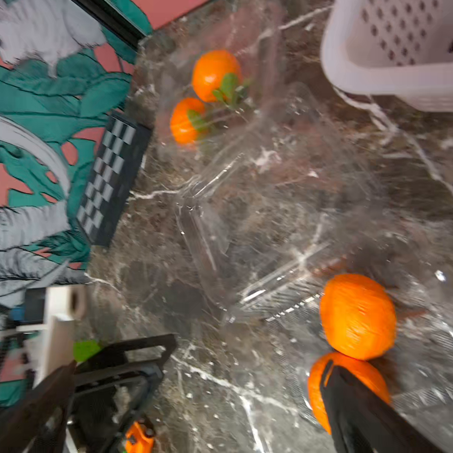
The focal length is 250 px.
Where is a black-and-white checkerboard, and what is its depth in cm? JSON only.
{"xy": [119, 134], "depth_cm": 49.5}
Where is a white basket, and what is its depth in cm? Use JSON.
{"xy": [444, 77], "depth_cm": 12.1}
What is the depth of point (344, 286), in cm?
18.8
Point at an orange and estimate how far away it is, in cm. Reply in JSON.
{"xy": [356, 304], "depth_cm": 17.8}
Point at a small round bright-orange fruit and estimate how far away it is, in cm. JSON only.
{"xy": [217, 63], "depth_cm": 30.2}
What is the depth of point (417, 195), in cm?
20.5
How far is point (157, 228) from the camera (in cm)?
43.0
